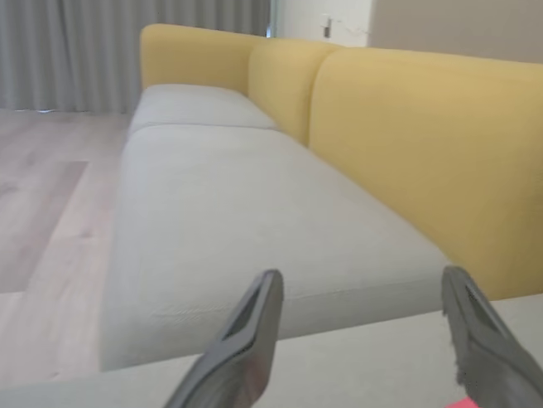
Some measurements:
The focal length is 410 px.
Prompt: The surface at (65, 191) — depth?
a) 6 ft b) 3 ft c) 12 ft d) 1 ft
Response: a

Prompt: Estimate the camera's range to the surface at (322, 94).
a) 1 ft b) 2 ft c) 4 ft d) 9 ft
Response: c

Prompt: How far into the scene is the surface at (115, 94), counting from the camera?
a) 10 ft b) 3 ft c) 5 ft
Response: a

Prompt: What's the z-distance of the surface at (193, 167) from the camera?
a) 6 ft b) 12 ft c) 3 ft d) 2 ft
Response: c

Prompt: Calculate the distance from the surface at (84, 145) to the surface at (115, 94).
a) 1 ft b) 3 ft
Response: b

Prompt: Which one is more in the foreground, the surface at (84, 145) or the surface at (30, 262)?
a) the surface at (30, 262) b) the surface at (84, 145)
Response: a

